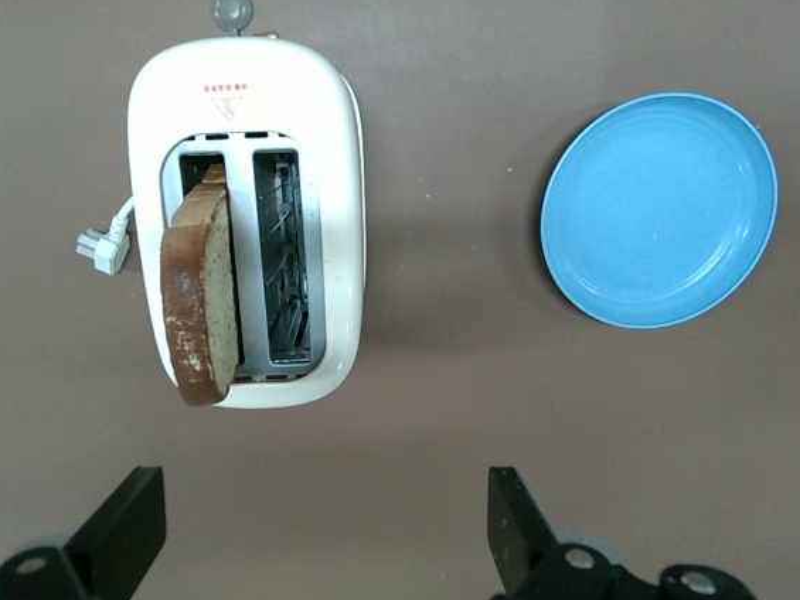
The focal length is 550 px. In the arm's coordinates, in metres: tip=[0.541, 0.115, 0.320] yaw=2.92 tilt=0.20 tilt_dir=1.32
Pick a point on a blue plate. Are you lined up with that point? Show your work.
Blue plate: at (659, 215)
Going straight down, the gripper lands at: (347, 293)
Offset right in the picture ≈ 0.267 m
Offset up in the picture ≈ 0.013 m
Picture right, in the arm's axes = (cos(yaw), sin(yaw)) = (cos(2.92), sin(2.92)) = (-0.976, 0.220)
Picture up, in the arm's axes = (-sin(yaw), cos(yaw)) = (-0.220, -0.976)
Move = offset right × picture right + offset up × picture up = 0.267 × (-0.976, 0.220) + 0.013 × (-0.220, -0.976) = (-0.263, 0.046) m
Target = tip + move = (0.541, 0.115) + (-0.263, 0.046) = (0.278, 0.161) m
Length of the move = √((-0.263)² + 0.046²) = 0.267 m
Lined up (within 0.02 m)? 0.267 ≥ 0.02, so no
